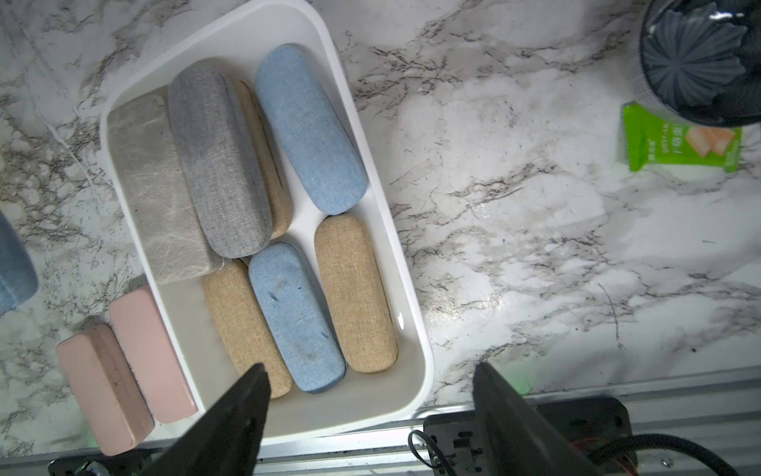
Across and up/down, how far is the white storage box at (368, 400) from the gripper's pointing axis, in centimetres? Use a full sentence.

The in-plane displacement from the gripper axis to the white storage box at (368, 400) amounts to 0.5 cm to the left and 16.5 cm down.

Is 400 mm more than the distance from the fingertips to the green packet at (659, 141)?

yes

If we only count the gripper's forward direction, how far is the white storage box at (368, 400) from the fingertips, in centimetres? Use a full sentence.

The fingertips would draw level with the white storage box at (368, 400) after a forward move of 10.2 cm.

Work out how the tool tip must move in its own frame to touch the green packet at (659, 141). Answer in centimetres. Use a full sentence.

In the gripper's frame, the offset from the fingertips to the green packet at (659, 141) is 24.3 cm to the right, 5.1 cm up and 17.5 cm forward.

